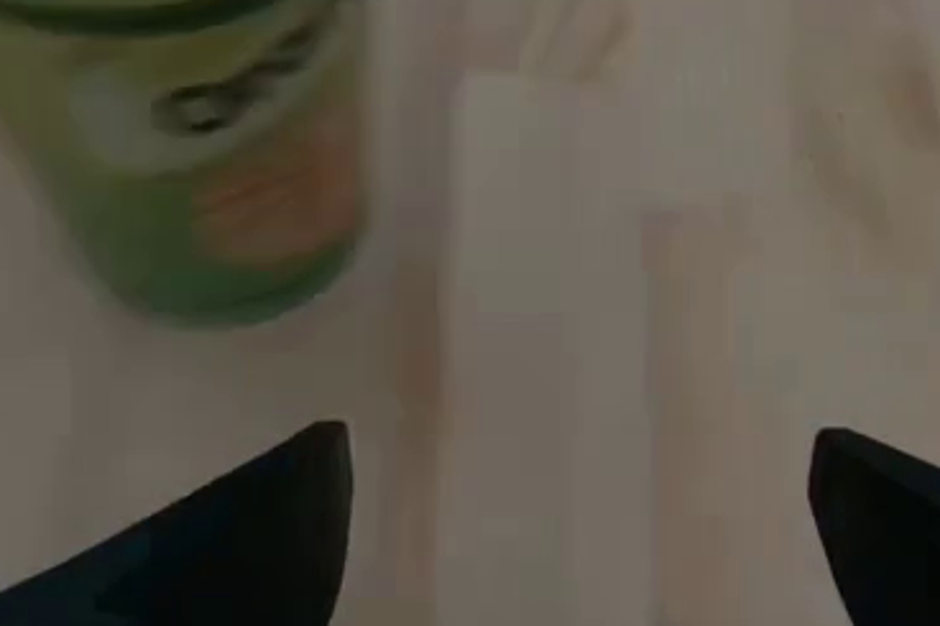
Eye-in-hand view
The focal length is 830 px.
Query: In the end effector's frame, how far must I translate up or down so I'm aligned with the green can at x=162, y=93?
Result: Up: 48 mm.
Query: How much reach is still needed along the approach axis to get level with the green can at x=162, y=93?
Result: 14 mm.
